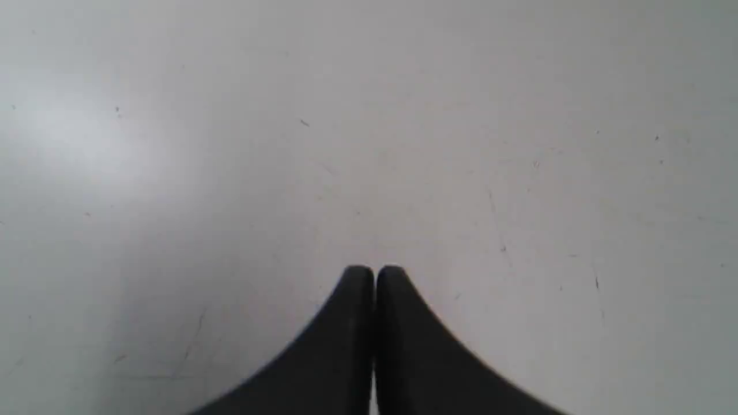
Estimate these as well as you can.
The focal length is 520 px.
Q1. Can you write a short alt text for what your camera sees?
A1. A robot's gripper points towards a bare, scuffed surface with a soft patch of glare.

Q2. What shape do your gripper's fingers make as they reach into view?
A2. tapered, like a wedge

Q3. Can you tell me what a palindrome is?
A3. A palindrome is a word or phrase that reads the same forwards and backwards, such as 'level'.

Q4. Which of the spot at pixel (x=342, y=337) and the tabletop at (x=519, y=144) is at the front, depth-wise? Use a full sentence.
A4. In this photo, of the spot at pixel (x=342, y=337) and the tabletop at (x=519, y=144), the one closer to the camera is the spot at pixel (x=342, y=337).

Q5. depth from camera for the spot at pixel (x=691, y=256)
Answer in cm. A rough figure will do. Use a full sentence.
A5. As far as I can tell, the spot at pixel (x=691, y=256) is 29 cm from the camera.

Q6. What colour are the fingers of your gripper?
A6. black

